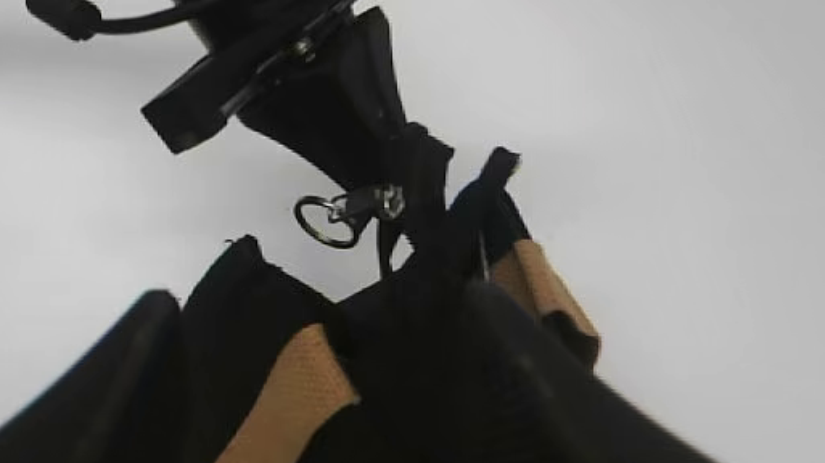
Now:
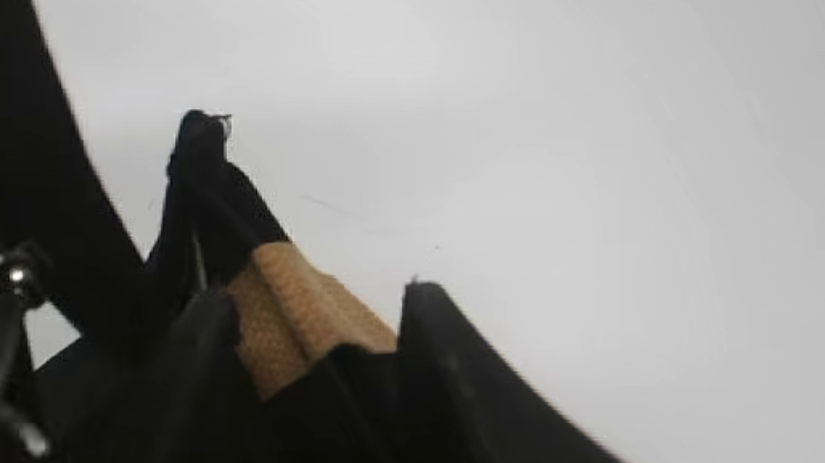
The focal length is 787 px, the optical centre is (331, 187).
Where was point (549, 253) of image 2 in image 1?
[667, 259]
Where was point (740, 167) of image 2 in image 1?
out of view
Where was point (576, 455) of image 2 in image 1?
on the gripper
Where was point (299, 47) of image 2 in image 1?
[468, 81]
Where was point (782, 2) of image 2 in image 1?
out of view
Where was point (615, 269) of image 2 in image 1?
[726, 277]
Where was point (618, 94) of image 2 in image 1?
[742, 135]
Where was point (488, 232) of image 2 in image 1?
[615, 237]
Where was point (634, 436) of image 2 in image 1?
[730, 410]
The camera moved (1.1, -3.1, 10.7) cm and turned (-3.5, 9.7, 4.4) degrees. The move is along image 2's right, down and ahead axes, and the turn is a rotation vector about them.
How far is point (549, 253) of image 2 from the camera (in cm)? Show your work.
Same point in image 1: (667, 259)
Lens distortion: small
Corrected for the turn = (667, 259) rotated by (3.5, -9.7, -4.4) degrees = (521, 189)
Disparity in y = 189 − 253 = -64 px
Pixels from centre = 189 − 187 = 2 px
Depth = (focal length × move down − pixels from centre × move ahead) / disparity = (787 × (-3.1) − 2 × 10.7) / (-64) = (-2439.7 − 21.4) / (-64) = -2461.1 / (-64) = 38.5 cm
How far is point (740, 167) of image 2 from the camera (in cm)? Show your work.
Same point in image 1: out of view, so can't triangulate
Depth ≈ 43.5 cm
